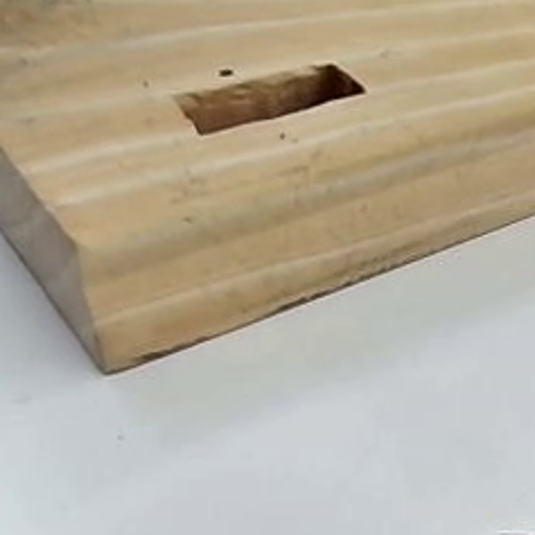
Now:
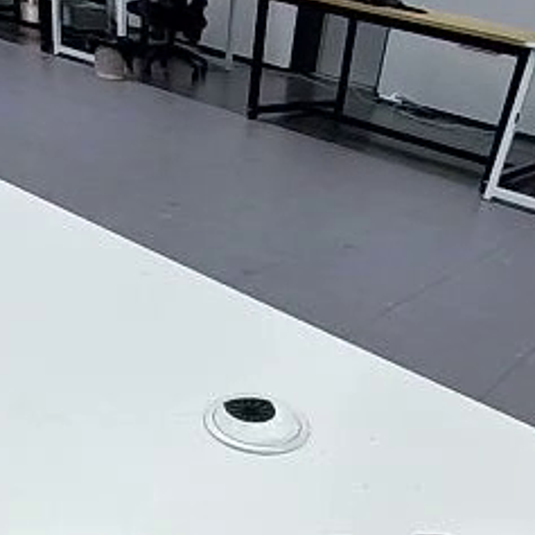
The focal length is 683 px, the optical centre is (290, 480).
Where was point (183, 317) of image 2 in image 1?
out of view
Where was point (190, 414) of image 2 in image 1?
out of view
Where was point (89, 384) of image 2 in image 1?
out of view
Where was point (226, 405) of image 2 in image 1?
out of view
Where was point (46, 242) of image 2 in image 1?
out of view
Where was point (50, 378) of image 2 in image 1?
out of view
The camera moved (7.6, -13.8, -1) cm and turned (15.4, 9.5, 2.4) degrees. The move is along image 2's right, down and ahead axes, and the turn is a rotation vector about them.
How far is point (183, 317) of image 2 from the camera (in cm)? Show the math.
Match in image 1: out of view, so can't triangulate
Estimated depth ≈ 44.9 cm
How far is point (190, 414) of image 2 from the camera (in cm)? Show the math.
Match in image 1: out of view, so can't triangulate
Estimated depth ≈ 36.4 cm
